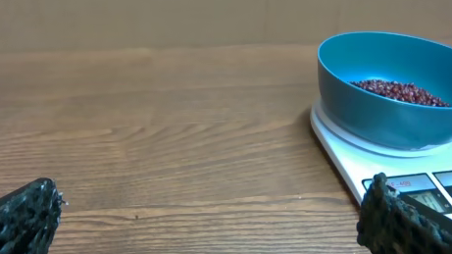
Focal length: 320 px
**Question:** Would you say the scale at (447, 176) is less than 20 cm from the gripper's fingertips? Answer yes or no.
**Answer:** No.

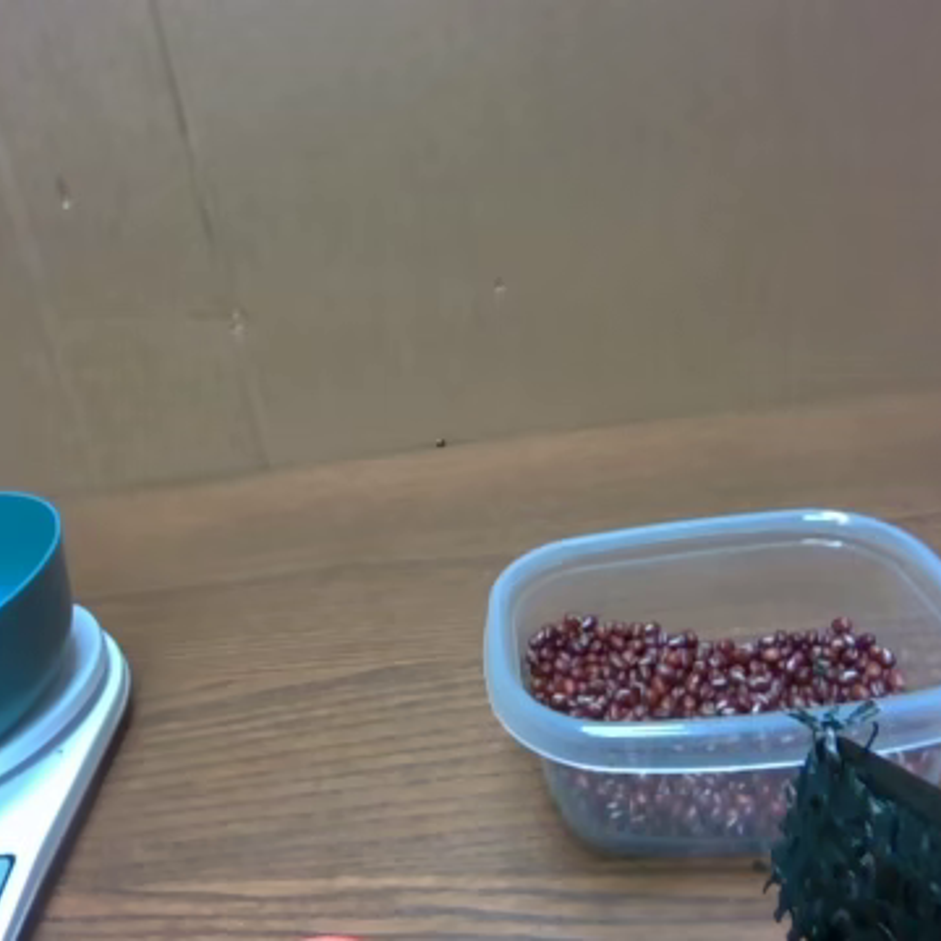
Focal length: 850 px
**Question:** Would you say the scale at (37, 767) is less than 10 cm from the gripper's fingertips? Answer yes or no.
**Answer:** No.

